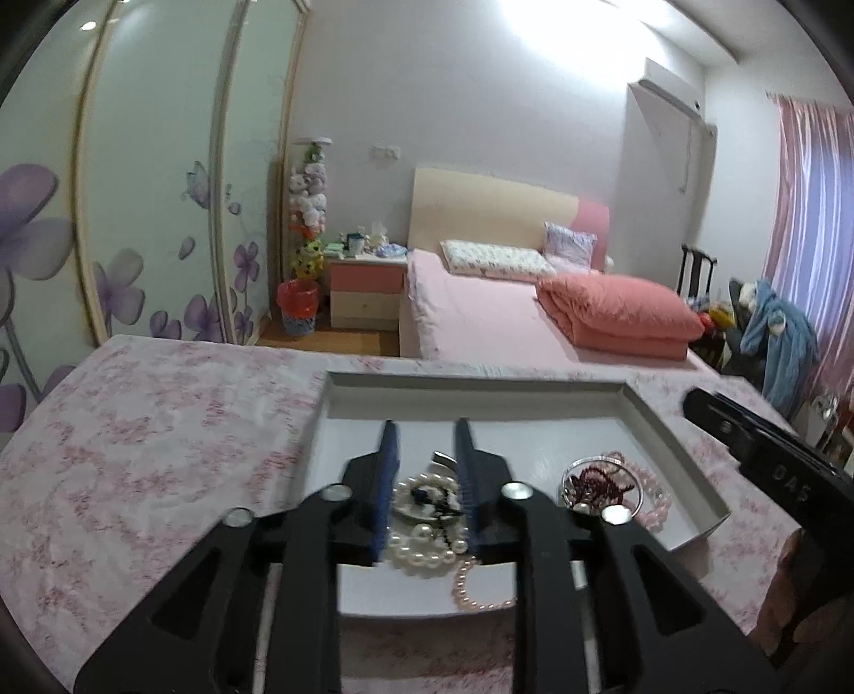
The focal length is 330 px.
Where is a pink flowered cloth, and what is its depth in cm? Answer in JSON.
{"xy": [158, 434], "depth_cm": 21.6}
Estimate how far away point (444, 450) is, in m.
0.26
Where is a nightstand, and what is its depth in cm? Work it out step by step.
Position in the image: (366, 285)
Opposite edges: (364, 329), (367, 254)
Size in pixels = sqrt((367 - 364)^2 + (329 - 254)^2) = 75 px
Physical size ≈ 46.3 cm
Distance = focal length * physical size / size in pixels = 330 * 46.3 / 75 = 203.7 cm
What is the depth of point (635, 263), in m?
2.34
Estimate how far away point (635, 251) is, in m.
2.29
